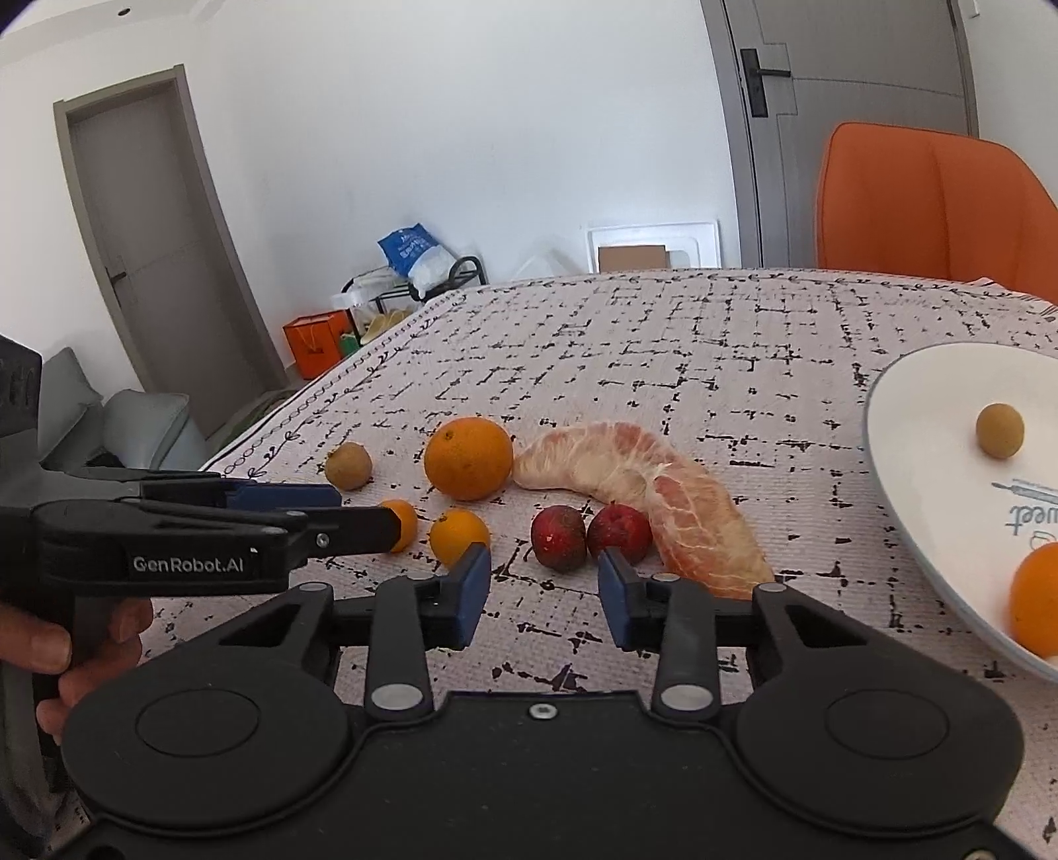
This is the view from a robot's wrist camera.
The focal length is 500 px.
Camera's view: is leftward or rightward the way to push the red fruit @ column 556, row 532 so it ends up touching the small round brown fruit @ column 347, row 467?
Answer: Leftward
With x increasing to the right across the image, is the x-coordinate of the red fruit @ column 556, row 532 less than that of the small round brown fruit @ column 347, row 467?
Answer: No
